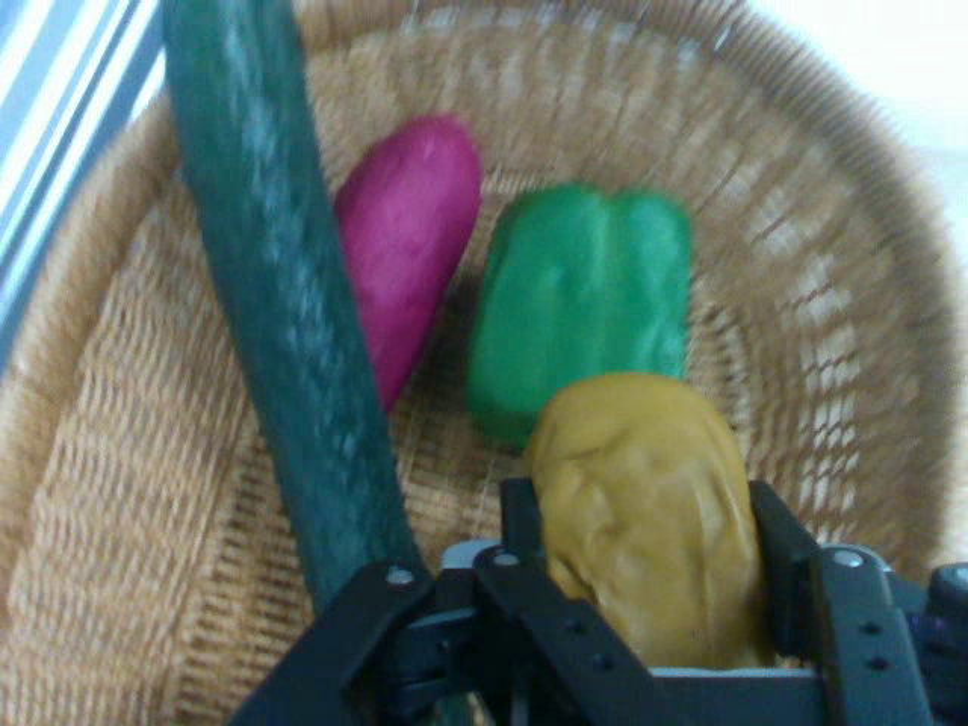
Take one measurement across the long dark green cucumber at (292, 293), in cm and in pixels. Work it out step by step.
Physical size ≈ 3.7 cm
Edge pixels: (223, 309), (350, 280)
Size in pixels = √((350 - 223)² + (309 - 280)²) = 130 px
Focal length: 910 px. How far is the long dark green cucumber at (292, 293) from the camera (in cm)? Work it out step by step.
Depth = focal length × physical size / size in pixels = 910 × 3.7 / 130 = 25.9 cm
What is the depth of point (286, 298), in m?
0.248
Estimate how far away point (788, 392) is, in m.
0.302
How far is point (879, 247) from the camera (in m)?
0.270
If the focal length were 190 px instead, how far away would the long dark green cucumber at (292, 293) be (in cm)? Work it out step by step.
Depth = focal length × physical size / size in pixels = 190 × 3.7 / 130 = 5.4 cm
